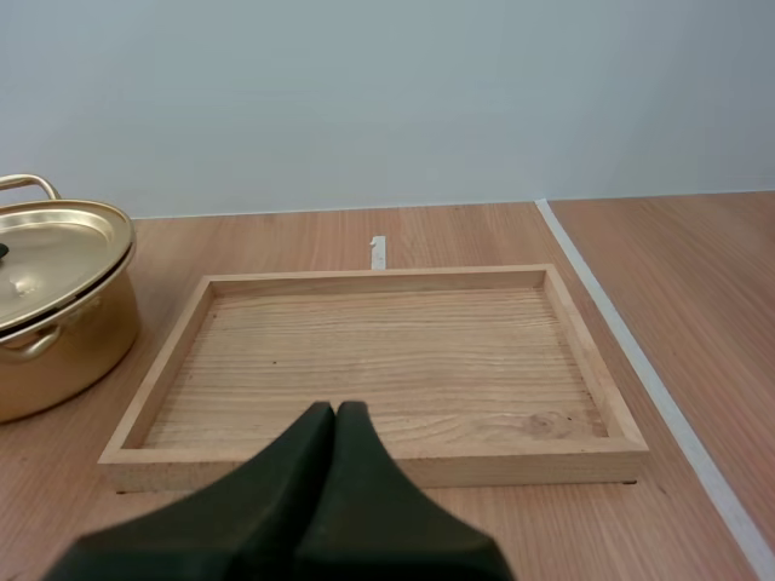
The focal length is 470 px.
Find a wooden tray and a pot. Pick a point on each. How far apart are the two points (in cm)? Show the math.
Wooden tray: pixel (477, 369), depth ≈ 28.6 cm
Pot: pixel (68, 305), depth ≈ 25.3 cm
Gap in the image plane ≈ 23.1 cm
Depth gap = 28.6 - 25.3 = 3.3 cm
Distance = sqrt(gap in the image plane^2 + depth gap^2) = sqrt(23.1^2 + 3.3^2) = 23.3 cm
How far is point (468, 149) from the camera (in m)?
0.449
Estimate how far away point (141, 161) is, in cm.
45.3
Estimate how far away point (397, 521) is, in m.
0.060
